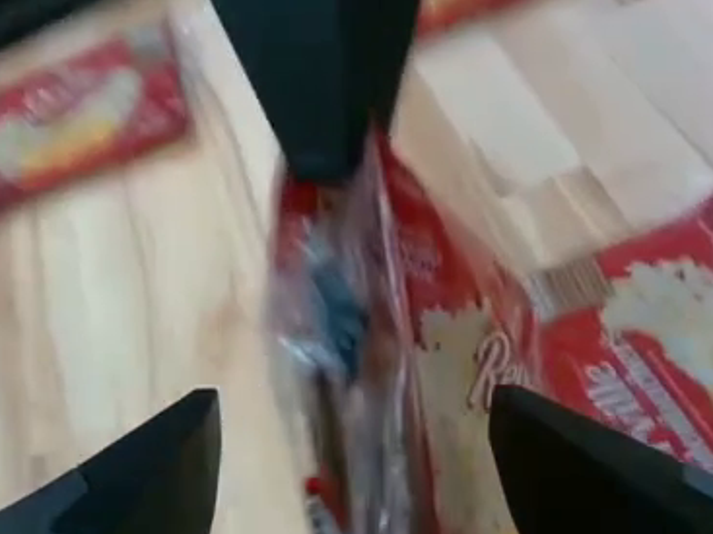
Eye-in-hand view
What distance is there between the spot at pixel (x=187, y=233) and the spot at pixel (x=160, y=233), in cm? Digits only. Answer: 1.7
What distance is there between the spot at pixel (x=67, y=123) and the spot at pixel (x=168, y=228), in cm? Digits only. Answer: 11.2
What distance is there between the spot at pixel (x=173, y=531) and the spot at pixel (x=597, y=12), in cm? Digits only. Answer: 36.3
